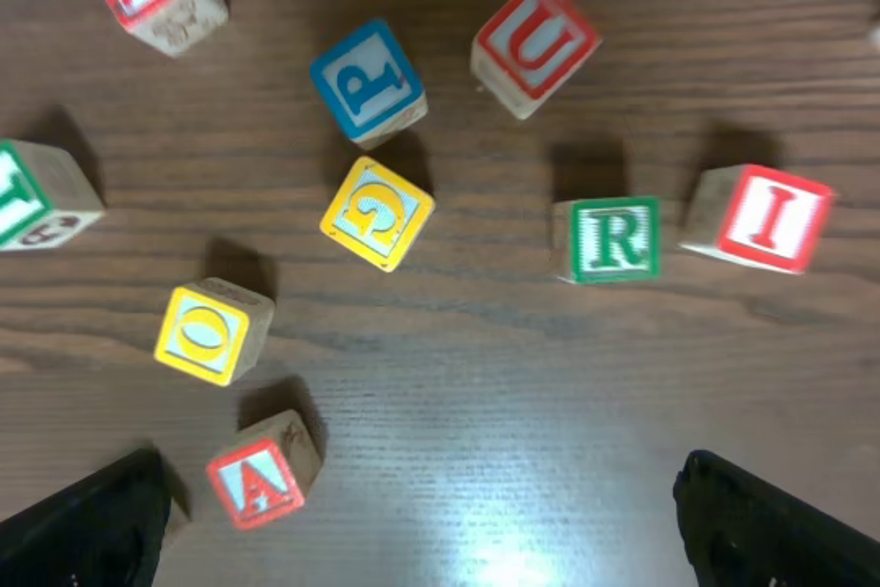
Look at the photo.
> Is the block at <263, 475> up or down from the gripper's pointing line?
To aim directly at the block at <263, 475>, the end effector must shift, in its own frame, down.
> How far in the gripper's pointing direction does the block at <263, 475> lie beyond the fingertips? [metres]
Roughly 0.076 metres ahead of the tips.
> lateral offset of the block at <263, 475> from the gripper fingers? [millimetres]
For the block at <263, 475>: 57 millimetres to the left.
